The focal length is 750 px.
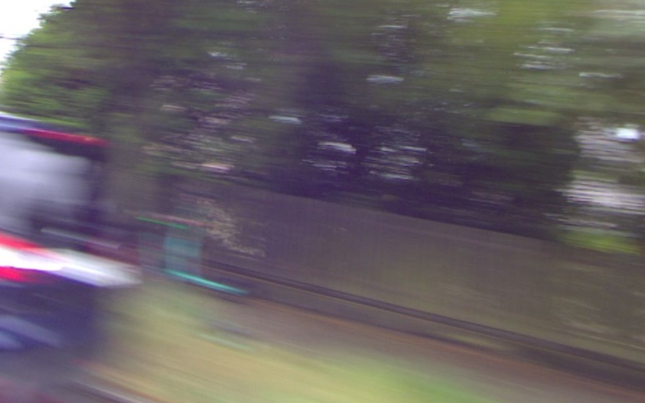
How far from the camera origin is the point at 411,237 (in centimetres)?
930

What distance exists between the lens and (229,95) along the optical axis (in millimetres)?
12393

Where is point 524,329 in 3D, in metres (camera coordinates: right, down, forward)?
(2.09, 1.29, 8.78)

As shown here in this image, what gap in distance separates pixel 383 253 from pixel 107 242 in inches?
220

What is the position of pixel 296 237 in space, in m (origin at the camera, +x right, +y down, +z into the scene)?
(-0.35, 0.43, 9.56)

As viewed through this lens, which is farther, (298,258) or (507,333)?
(298,258)

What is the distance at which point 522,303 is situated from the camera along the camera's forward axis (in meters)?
8.79

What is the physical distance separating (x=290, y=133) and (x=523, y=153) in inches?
141

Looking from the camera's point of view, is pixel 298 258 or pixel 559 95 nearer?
pixel 559 95

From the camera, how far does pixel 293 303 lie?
31.1ft

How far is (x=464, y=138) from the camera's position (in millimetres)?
8564

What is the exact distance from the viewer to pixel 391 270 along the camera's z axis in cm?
924

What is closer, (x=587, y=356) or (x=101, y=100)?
(x=587, y=356)

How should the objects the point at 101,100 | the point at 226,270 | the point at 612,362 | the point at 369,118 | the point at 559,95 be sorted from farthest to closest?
the point at 101,100, the point at 226,270, the point at 369,118, the point at 612,362, the point at 559,95

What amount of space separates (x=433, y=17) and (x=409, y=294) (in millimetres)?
4083

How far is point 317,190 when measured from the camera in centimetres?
1100

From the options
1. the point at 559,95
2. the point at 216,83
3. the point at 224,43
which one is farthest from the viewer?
the point at 216,83

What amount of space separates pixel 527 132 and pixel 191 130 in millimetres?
5977

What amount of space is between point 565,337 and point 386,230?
83.9 inches

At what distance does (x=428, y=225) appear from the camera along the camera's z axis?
11.0 m

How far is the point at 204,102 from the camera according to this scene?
11507 mm

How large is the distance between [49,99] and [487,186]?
6451mm

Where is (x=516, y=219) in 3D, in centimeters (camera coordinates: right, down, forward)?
(217, 18, 943)
